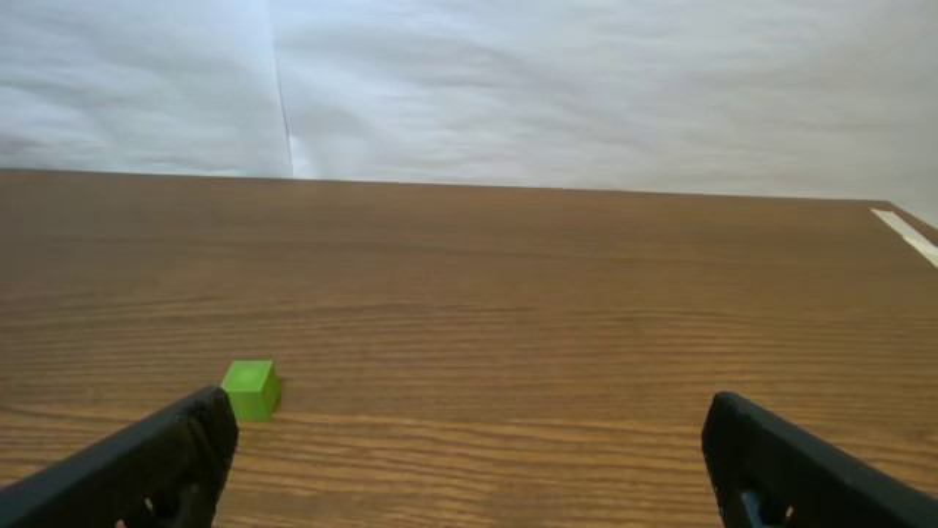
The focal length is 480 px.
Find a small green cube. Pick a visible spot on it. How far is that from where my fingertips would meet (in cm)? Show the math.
Where the fingertips would meet: at (468, 416), depth ≈ 9.9 cm
Small green cube: at (252, 383), depth ≈ 30.1 cm
Forward = object depth - fingertip depth = 30.1 - 9.9 = 20.2 cm
Right of the fingertips ≈ -13.5 cm
Down from the fingertips ≈ 4.1 cm
Distance = √(forward² + right² + down²) = √(20.2² + (-13.5)² + 4.1²) = 24.6 cm
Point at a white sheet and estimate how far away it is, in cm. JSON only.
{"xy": [141, 94], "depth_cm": 57.9}
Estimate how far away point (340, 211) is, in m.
0.556
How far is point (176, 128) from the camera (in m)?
0.602
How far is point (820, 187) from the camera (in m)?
0.627
